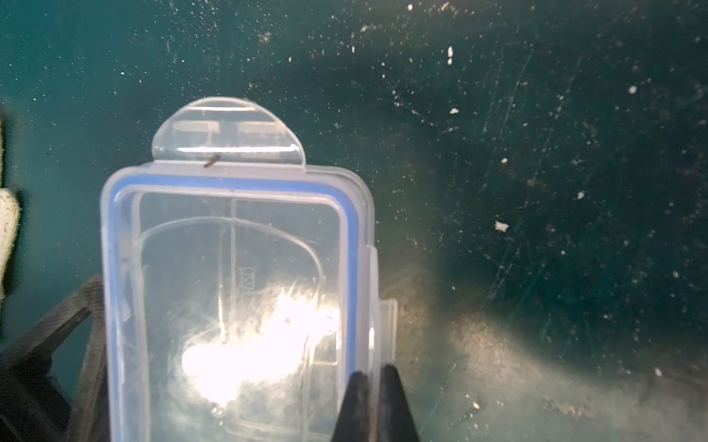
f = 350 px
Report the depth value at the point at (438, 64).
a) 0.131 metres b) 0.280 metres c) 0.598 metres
a) 0.131 metres
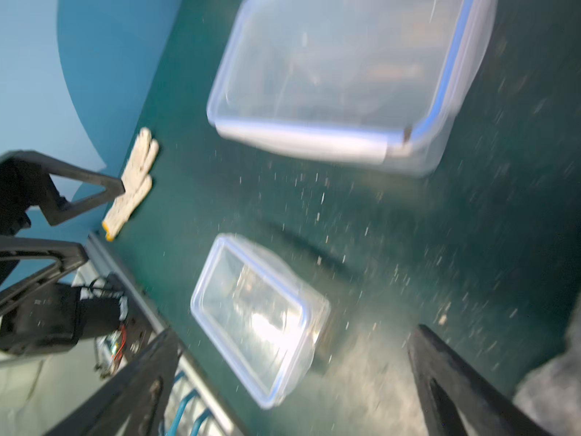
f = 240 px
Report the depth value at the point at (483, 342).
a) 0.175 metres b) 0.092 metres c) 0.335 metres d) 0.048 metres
a) 0.175 metres
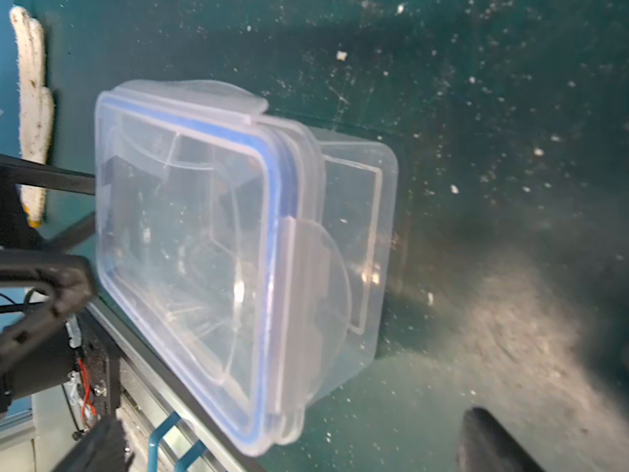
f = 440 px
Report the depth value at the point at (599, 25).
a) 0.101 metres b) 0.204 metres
a) 0.101 metres
